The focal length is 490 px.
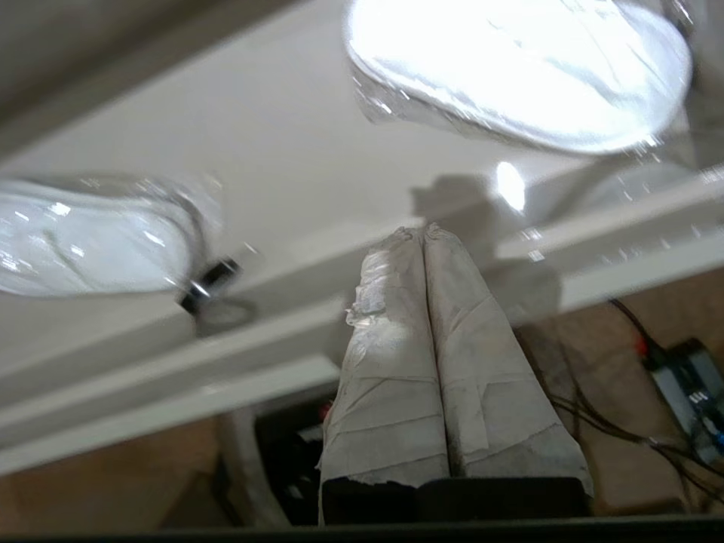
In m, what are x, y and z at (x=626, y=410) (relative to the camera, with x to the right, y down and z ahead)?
(0.498, 0.262, 0.895)

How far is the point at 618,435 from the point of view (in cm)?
91.0

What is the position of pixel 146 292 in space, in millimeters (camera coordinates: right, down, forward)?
(-230, 23, 527)

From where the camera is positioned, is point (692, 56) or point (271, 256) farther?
point (271, 256)

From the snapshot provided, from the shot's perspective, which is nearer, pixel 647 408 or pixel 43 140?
pixel 43 140

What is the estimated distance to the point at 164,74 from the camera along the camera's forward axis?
1.476 ft

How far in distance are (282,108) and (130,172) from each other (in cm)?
16.6

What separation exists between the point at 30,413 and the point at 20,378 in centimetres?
22.8

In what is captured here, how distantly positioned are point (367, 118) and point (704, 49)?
0.833 ft

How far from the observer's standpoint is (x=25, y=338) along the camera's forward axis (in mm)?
584

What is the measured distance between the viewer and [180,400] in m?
0.317

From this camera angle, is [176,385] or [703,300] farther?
[703,300]

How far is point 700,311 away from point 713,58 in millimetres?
638

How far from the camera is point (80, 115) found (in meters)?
0.480

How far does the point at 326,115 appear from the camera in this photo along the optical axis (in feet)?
1.419

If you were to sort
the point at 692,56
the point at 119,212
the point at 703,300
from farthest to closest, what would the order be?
the point at 703,300 → the point at 119,212 → the point at 692,56

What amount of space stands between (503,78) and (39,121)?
445mm

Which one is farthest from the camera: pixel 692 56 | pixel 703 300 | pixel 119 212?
pixel 703 300

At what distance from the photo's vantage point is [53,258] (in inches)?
19.52

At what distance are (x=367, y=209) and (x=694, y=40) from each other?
27.9 cm

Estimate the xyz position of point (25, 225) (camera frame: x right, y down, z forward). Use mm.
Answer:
(-329, -45, 484)

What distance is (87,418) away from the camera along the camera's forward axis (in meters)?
0.355

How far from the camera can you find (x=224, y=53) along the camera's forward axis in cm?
43.3
